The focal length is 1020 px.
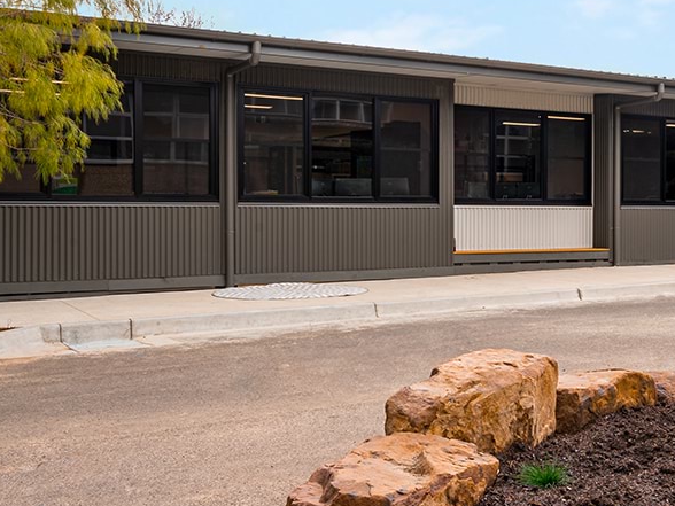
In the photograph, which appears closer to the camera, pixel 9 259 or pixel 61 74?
pixel 61 74

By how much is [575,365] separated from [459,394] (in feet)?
13.4

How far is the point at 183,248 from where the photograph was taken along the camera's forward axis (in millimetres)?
14505

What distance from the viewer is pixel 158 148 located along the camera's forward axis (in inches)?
568

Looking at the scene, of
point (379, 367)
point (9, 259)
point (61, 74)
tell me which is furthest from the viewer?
point (9, 259)

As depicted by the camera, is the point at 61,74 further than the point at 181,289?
No

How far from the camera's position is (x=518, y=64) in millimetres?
15593

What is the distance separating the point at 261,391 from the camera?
7.26 m

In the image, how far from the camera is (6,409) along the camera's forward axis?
7072mm

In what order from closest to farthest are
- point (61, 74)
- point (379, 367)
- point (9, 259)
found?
1. point (379, 367)
2. point (61, 74)
3. point (9, 259)

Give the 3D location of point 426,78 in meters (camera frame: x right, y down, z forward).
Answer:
(1.40, -2.74, 16.03)

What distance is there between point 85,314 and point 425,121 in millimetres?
6771

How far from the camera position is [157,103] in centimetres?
1440

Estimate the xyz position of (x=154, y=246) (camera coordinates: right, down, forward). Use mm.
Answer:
(-2357, -104, 14340)

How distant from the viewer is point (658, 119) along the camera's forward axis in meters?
18.3

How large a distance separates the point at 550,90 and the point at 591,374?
1316cm

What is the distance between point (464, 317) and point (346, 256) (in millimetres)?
4344

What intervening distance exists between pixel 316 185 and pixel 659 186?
22.7ft

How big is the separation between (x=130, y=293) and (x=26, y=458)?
8.55 metres

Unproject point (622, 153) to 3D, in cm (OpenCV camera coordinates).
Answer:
(518, -182, 1808)

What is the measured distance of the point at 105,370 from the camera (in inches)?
336

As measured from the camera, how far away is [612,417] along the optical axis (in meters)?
4.54

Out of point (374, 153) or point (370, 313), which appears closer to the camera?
point (370, 313)
